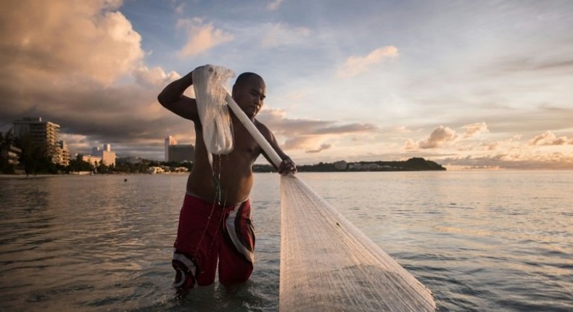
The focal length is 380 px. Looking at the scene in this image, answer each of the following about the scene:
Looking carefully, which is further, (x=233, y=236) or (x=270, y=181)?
(x=270, y=181)

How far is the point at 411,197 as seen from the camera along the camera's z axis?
67.6ft

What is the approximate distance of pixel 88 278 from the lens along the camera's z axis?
15.1 feet

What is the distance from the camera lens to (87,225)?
9.66m

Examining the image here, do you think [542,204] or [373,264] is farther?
[542,204]

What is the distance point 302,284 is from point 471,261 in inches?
148

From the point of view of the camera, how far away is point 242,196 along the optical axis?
11.9ft

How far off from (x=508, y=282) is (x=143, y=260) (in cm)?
489

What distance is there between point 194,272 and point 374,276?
1.63 m

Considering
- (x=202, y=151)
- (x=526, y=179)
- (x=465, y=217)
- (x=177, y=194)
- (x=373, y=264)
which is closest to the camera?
(x=373, y=264)

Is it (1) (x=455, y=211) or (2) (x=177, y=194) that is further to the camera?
(2) (x=177, y=194)

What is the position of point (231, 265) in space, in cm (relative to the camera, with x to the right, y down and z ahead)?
(-53, 106, 366)

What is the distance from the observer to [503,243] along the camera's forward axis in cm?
703

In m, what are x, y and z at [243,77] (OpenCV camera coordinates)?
(-0.39, -0.72, 3.44)

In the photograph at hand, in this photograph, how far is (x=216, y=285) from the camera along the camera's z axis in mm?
4082

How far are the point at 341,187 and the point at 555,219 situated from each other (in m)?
25.5

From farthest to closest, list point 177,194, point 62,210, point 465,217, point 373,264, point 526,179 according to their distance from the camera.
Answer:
point 526,179, point 177,194, point 62,210, point 465,217, point 373,264

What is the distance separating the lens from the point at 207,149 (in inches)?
126

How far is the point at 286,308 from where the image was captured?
2793 mm

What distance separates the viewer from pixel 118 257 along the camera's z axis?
5848 mm

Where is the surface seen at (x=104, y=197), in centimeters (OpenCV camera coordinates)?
(-1027, 235, 2130)

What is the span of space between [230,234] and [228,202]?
0.98 ft

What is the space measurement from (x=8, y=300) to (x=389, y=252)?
517cm
